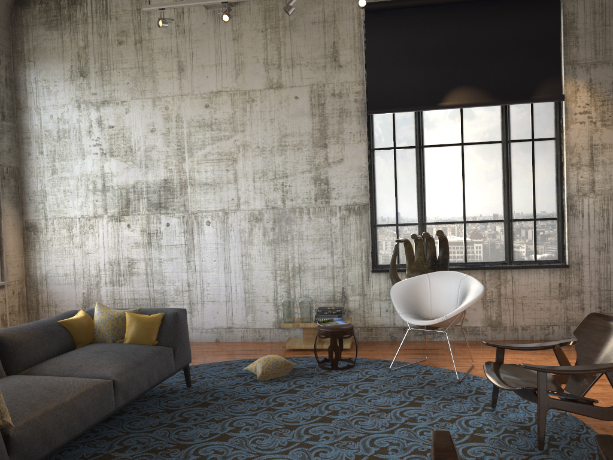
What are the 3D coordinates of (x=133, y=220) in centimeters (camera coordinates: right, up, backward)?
(-250, 39, -769)

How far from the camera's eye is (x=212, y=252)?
7.53m

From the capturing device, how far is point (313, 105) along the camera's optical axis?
7.23m

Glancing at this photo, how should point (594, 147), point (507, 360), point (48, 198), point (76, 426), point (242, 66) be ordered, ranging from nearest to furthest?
point (76, 426), point (507, 360), point (594, 147), point (242, 66), point (48, 198)

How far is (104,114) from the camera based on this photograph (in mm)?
7686

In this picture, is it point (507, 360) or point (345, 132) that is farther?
point (345, 132)

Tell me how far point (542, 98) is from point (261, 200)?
12.6 feet

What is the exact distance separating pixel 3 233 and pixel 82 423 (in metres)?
5.11

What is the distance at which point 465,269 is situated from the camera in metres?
6.97

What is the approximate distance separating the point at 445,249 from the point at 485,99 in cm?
205

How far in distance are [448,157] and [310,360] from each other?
3.24 metres

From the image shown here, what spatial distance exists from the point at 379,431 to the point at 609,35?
5806 millimetres

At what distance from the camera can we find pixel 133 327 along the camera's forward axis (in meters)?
4.89

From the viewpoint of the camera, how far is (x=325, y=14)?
23.5 ft

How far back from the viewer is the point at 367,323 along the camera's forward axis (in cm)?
724

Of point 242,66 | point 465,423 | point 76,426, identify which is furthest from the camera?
point 242,66

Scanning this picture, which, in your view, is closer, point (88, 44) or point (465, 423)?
point (465, 423)

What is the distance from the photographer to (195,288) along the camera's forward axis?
759 centimetres

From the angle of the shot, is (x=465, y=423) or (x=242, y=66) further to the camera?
(x=242, y=66)

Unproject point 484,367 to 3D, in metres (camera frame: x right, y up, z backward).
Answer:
(1.44, -0.97, -4.29)

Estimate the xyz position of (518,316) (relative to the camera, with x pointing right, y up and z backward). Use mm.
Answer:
(2775, -907, -6938)

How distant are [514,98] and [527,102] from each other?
0.17 meters

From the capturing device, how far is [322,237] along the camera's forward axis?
728 centimetres
